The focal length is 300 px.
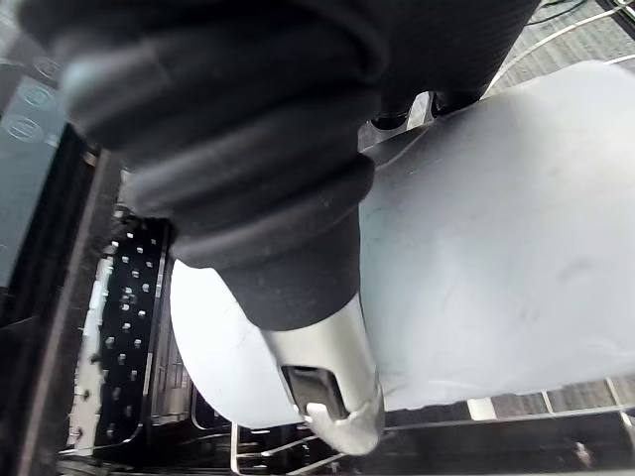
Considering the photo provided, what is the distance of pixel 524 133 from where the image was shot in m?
0.09

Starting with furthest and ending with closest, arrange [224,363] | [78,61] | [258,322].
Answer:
[224,363], [258,322], [78,61]

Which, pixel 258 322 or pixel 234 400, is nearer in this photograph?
pixel 258 322

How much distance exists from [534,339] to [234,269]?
8.1 centimetres

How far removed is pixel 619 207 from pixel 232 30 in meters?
0.09

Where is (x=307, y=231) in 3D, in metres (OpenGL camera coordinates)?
(-0.001, 0.004, -0.056)

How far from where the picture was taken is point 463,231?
0.08 metres

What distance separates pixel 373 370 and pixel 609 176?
0.08 m

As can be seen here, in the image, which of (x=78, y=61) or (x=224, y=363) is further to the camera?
(x=224, y=363)

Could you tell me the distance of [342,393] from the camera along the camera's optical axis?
76mm

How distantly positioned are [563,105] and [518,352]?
0.229ft

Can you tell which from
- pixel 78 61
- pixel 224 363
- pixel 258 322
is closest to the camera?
pixel 78 61

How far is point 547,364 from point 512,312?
0.059 feet

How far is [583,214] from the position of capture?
0.07 meters

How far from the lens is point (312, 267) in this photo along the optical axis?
64 mm

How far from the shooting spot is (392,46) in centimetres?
6.4

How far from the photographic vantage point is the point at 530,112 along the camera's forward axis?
86mm

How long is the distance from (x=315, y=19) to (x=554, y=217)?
0.246 feet

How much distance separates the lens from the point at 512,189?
8.2cm

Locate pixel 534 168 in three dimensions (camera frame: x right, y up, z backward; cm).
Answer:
(6.1, 2.3, -8.1)

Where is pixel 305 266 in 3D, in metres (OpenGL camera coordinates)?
(-0.001, -0.003, -0.063)

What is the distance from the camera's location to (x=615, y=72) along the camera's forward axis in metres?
0.08

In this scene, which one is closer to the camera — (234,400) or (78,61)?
(78,61)
